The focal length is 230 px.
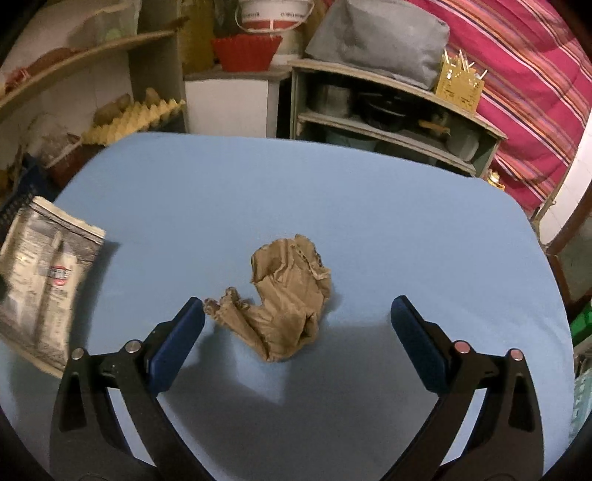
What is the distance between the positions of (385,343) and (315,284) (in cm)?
6.2

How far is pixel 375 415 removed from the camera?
3.56 inches

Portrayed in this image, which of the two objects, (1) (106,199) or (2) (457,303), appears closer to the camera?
(2) (457,303)

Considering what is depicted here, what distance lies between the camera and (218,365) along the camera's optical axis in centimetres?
10.6

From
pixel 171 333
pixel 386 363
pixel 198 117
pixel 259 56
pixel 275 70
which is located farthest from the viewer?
pixel 198 117

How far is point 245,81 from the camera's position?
548mm

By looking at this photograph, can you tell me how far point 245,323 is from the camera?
98 mm

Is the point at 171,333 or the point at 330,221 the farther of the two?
the point at 330,221

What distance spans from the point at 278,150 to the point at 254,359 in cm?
20.2

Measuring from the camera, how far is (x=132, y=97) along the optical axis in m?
0.579

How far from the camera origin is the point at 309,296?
0.104 m

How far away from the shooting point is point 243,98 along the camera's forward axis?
58.7 cm

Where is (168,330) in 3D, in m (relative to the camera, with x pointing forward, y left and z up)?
(0.076, 0.051, -0.038)

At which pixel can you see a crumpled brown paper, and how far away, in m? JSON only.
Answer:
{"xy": [285, 300], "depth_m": 0.100}

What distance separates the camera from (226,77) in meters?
0.549

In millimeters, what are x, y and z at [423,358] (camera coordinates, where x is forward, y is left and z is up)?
(72, -52, -50)

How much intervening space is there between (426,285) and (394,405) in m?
0.089

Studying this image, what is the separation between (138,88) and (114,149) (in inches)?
22.96
